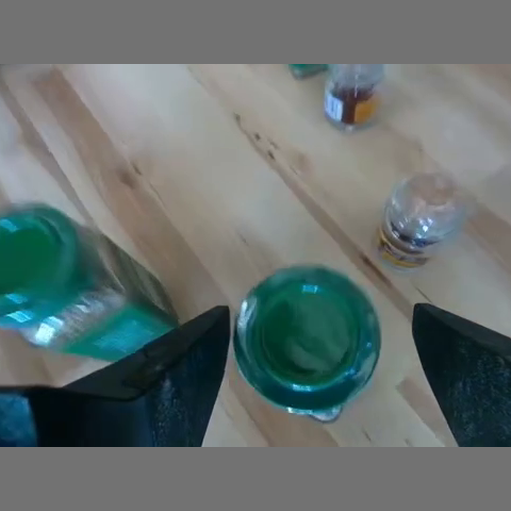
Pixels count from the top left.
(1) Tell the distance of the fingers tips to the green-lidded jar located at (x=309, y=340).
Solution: 1.0 centimeters.
